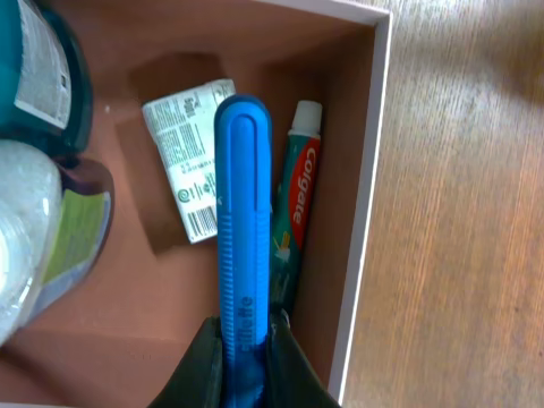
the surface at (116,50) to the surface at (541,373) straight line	38.4 cm
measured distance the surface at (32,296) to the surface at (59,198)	3.9 cm
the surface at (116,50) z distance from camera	22.6 cm
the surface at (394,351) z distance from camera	26.9 cm
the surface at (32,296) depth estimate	13.6 cm
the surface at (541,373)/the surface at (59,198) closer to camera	the surface at (59,198)
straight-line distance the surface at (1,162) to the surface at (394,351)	26.4 cm
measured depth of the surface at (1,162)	12.9 cm
